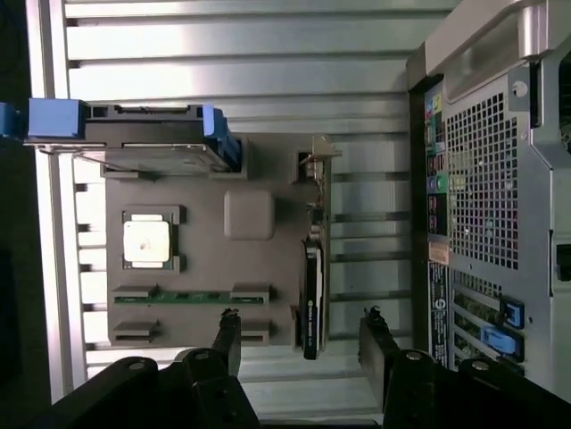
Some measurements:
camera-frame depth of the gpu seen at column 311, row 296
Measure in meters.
0.270 metres
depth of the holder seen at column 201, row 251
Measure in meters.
0.341 metres
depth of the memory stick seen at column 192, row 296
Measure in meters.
0.329 metres
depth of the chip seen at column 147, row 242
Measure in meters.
0.324 metres
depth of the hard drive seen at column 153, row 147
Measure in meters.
0.193 metres
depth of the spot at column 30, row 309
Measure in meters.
1.209 metres
